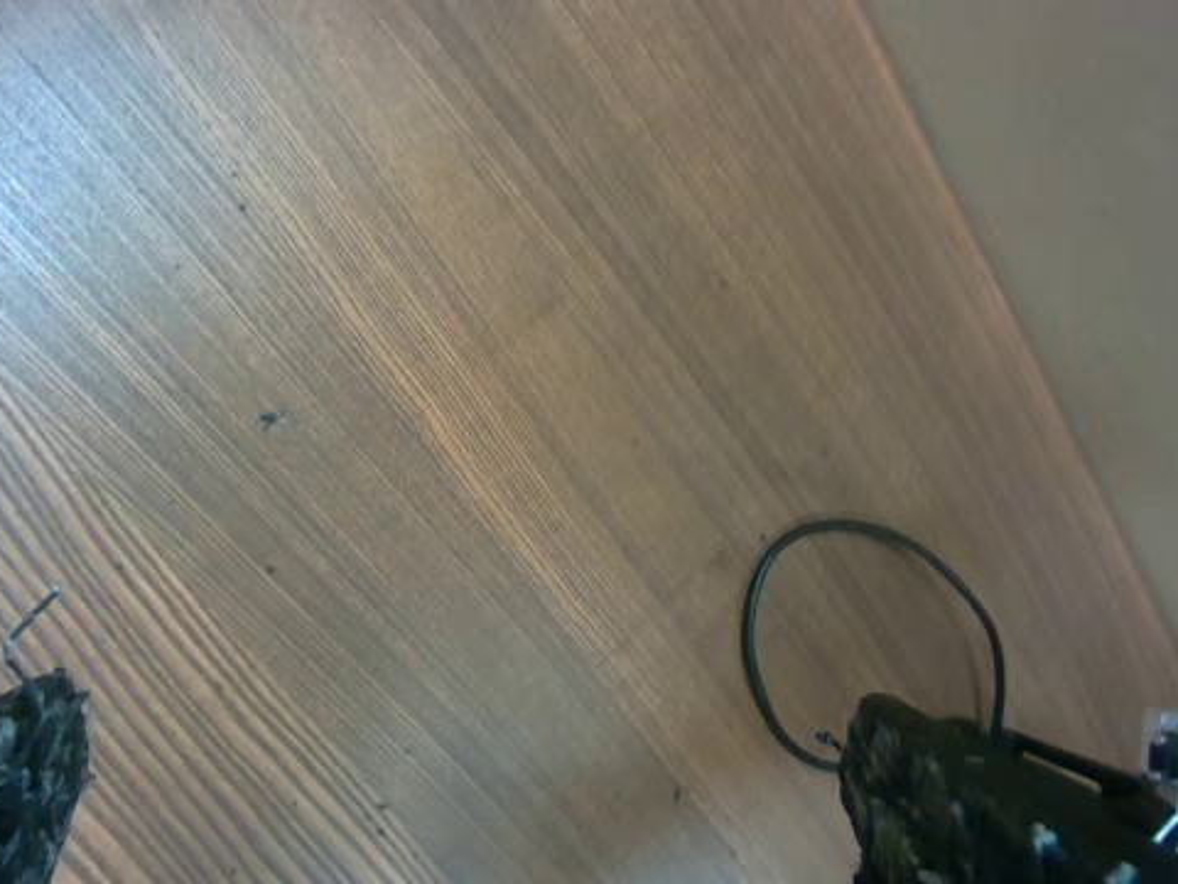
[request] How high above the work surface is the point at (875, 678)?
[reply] It's 0.000 m up.
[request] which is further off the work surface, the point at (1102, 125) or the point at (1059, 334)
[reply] The point at (1102, 125) is higher.
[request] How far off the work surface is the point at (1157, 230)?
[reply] Its height is 0.092 m.
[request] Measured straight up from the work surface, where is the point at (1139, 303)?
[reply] Its height is 0.069 m.
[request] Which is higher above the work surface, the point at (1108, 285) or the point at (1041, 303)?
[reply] It's the point at (1108, 285).
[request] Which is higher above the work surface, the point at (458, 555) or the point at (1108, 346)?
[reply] The point at (1108, 346) is higher.
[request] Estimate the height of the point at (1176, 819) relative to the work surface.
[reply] It's 0.108 m up.
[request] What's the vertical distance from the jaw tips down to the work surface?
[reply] The tips are 0.265 m up.
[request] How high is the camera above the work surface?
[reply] The camera is at 0.353 m.
